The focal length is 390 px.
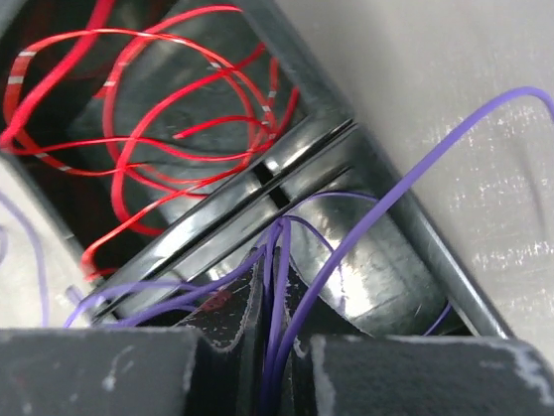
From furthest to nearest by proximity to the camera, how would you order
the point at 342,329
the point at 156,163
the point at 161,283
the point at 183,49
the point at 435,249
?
the point at 156,163 → the point at 183,49 → the point at 161,283 → the point at 435,249 → the point at 342,329

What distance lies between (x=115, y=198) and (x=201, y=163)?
63 millimetres

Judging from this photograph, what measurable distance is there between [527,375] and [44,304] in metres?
0.326

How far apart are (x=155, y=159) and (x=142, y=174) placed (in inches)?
0.53

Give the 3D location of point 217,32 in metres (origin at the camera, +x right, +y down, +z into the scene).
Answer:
(-0.030, -0.090, 0.199)

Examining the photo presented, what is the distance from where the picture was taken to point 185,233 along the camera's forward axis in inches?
5.43

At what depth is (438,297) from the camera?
0.193 meters

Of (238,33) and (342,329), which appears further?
(238,33)

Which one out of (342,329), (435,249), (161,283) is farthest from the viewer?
(161,283)

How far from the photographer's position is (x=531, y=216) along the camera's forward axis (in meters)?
0.176

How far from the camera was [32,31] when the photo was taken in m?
0.163

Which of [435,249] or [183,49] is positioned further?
[183,49]

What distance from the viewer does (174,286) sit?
14.7 cm

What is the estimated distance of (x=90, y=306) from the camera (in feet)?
0.529

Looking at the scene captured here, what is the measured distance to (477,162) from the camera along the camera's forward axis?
0.583ft

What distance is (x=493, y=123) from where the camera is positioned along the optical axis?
0.172 m

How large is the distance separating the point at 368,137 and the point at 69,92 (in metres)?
0.177

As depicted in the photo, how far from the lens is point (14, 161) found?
0.683ft

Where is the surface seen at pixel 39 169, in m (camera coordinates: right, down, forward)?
(-0.132, -0.022, 0.216)

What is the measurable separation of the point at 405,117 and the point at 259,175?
94mm

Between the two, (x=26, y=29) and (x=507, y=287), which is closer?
(x=26, y=29)

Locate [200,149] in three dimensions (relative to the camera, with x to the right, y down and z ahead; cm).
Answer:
(-4.3, -3.3, 21.7)
